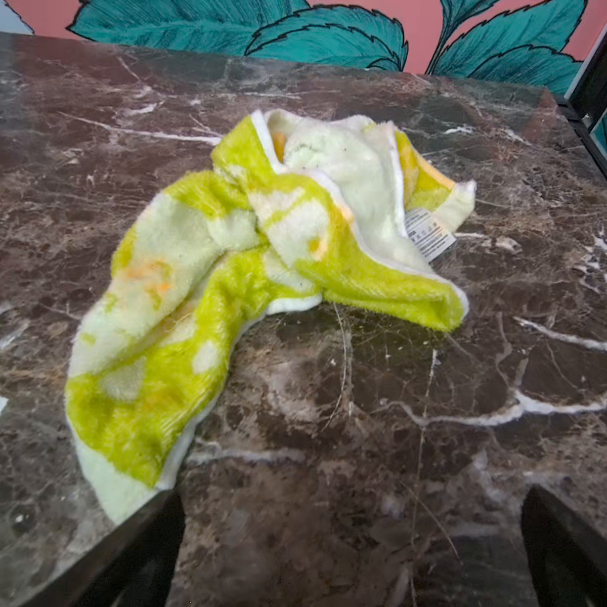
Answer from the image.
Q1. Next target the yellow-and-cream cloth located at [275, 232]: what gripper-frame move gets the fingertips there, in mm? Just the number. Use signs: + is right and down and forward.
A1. (-36, -48, 95)

